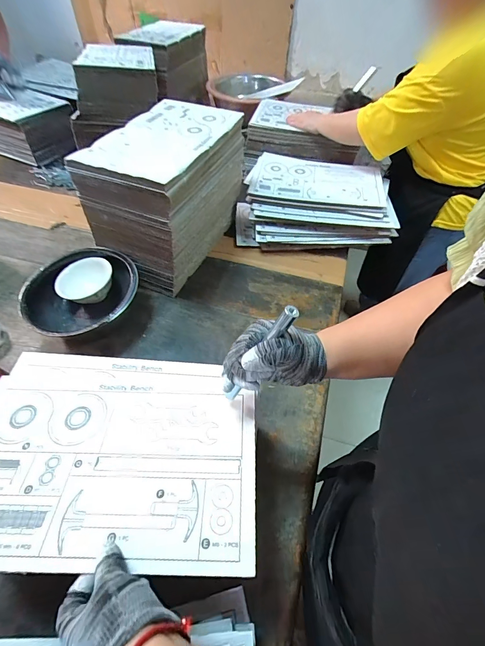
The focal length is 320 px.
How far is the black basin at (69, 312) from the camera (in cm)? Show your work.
Endpoints: (21, 317), (136, 268)
Actual size: about 28.6 cm
Size in the image = sqrt((136 - 21)^2 + (317 - 268)^2) = 125 px
Depth = focal length * actual size / size in the image = 320 * 28.6 / 125 = 73.2 cm
